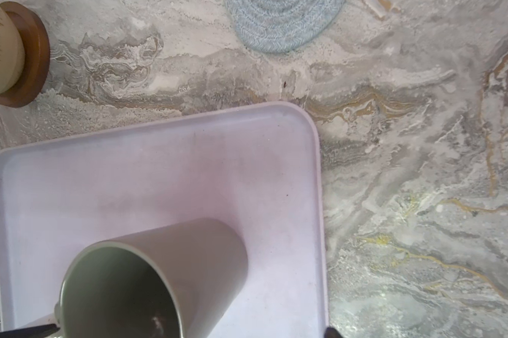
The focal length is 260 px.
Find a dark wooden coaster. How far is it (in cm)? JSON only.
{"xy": [20, 94], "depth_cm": 29.5}
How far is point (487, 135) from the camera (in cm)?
17.8
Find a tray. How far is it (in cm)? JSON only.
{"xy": [230, 165], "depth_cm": 23.1}
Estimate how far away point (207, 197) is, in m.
0.239
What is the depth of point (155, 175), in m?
0.255
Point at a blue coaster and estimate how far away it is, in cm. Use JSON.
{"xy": [281, 9], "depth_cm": 21.0}
